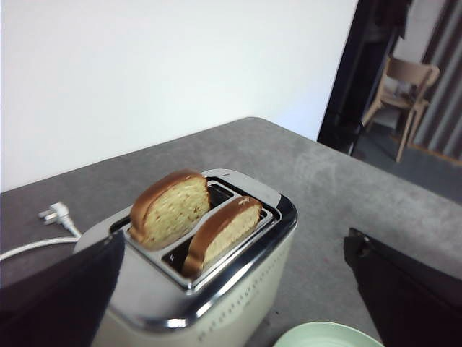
[request] Which image half, left or right, should the arm drop a lid in so it shares a side with the toaster?
[reply] left
[request] If arms enter from the left and right edges of the photo and the nearer arm always does the grasp, should the right arm take the plate located at column 315, row 334?
[reply] yes
